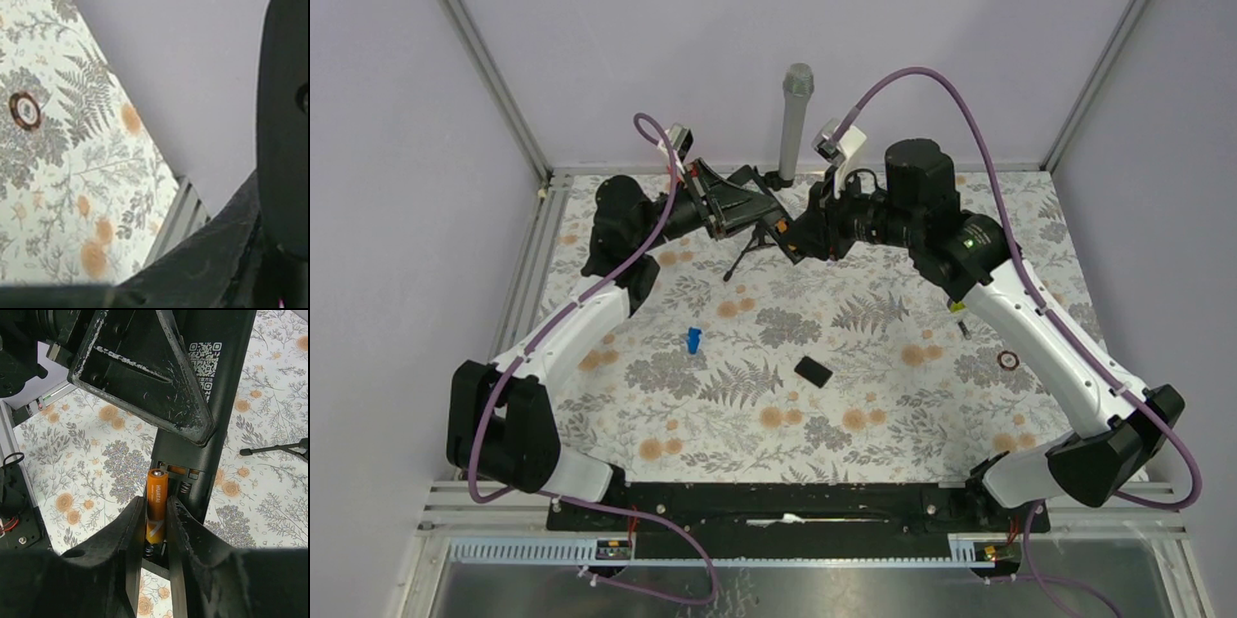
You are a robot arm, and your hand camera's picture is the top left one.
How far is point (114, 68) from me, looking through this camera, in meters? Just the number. 0.883
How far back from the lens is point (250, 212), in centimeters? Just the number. 10.7
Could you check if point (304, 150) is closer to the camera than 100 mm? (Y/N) Y
